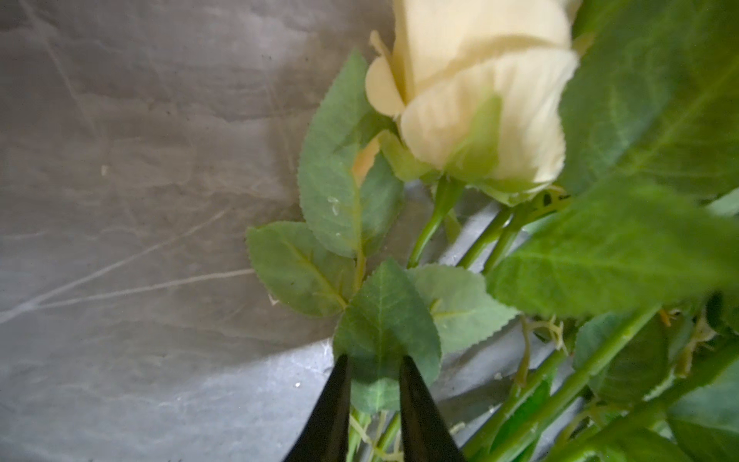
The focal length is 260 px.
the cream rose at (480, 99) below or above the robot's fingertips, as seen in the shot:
Above.
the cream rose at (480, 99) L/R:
Right.
